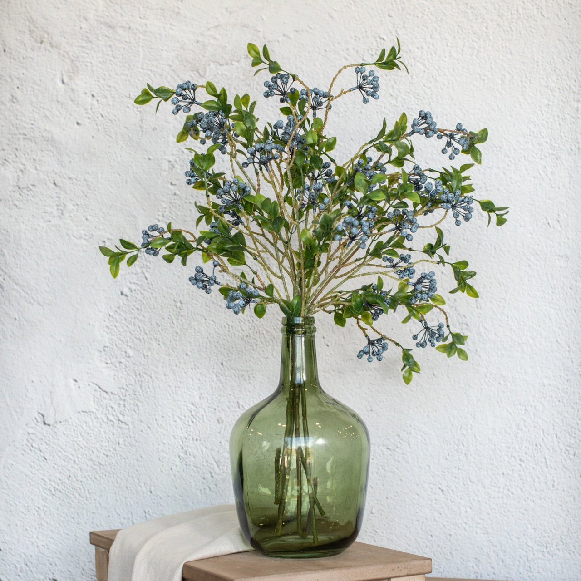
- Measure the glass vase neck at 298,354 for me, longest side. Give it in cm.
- Around 9.3 cm.
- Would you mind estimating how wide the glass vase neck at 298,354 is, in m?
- Around 0.046 m.
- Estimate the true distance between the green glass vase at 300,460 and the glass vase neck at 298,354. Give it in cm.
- Around 13.7 cm.
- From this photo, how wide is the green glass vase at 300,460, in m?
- Around 0.171 m.
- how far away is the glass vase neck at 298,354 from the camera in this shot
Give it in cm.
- Around 127.3 cm.
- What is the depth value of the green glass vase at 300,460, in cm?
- Around 122.2 cm.
